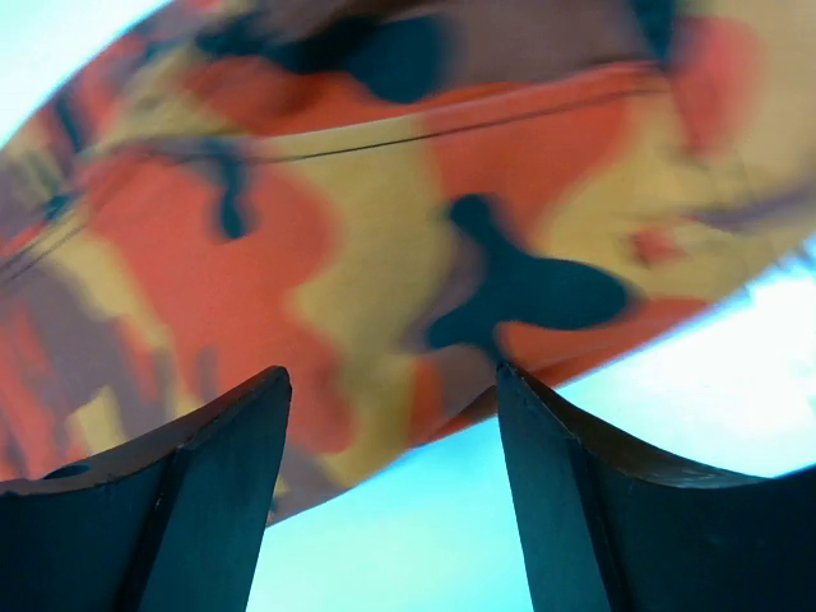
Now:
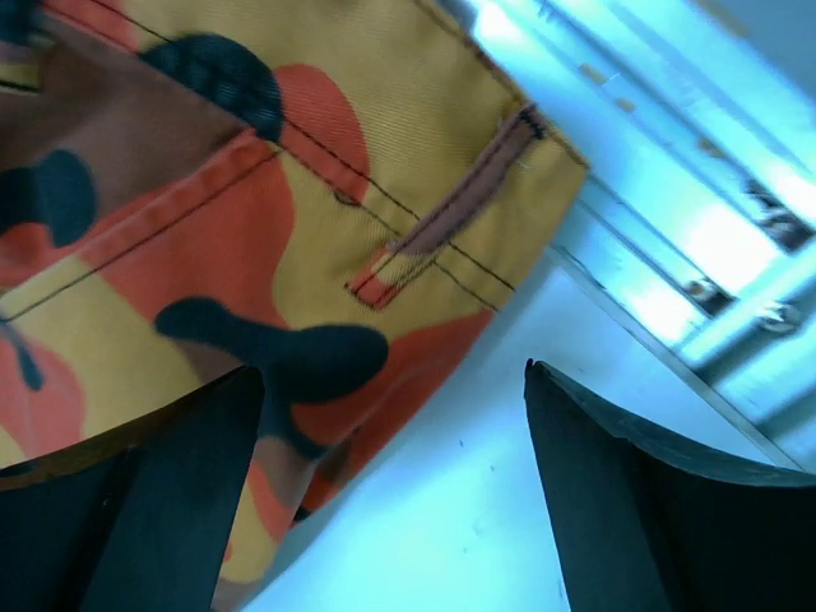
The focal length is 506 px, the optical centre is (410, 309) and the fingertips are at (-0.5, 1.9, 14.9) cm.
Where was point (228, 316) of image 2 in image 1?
[504, 223]
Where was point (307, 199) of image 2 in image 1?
[649, 143]
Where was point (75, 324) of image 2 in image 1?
[372, 183]
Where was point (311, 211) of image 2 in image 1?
[645, 155]
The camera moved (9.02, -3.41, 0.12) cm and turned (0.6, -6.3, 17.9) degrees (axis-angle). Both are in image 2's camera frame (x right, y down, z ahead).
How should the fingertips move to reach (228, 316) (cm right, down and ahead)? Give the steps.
Same point in image 1: (504, 223)
Lens distortion: small
Without the rotation = (504, 223) rotated by (-0.6, 6.3, -17.9) degrees = (531, 192)
Shift in x = 531 - 228 = 303 px
Pixels from centre = 531 - 410 = 121 px
Depth = (focal length · move right - pixels from centre · move ahead) / shift = (506 · 9.02 - 121 · 0.12) / 303 = (4564.12 - 14.52) / 303 = 4549.6 / 303 = 15.0 cm
Right of the camera = (x - centre x) · depth / focal length = (228 - 410) · 15.0 / 506 = -5.4 cm
Down from the camera = (y - centre y) · depth / focal length = (316 - 309) · 15.0 / 506 = 0.2 cm
From the fingertips = (right, down, depth) - fingertips = (-5.4, 0.2, 15.0) - (-0.5, 1.9, 14.9) = (-4.9, -1.7, 0.1) cm
If I closed now, would that point be between the fingertips? maybe
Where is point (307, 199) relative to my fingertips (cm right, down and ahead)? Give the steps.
Same point in image 1: (649, 143)
Lens distortion: small
Without the rotation = (649, 143) rotated by (-0.6, 6.3, -17.9) degrees = (652, 63)
Shift in x = 652 - 307 = 345 px
Pixels from centre = 652 - 410 = 242 px
Depth = (focal length · move right - pixels from centre · move ahead) / shift = (506 · 9.02 - 242 · 0.12) / 345 = (4564.12 - 29.04) / 345 = 4535.08 / 345 = 13.1 cm
Right of the camera = (x - centre x) · depth / focal length = (307 - 410) · 13.1 / 506 = -2.7 cm
Down from the camera = (y - centre y) · depth / focal length = (199 - 309) · 13.1 / 506 = -2.8 cm
From the fingertips = (right, down, depth) - fingertips = (-2.7, -2.8, 13.1) - (-0.5, 1.9, 14.9) = (-2.2, -4.7, -1.8) cm
If I closed now, would that point be between the fingertips? no
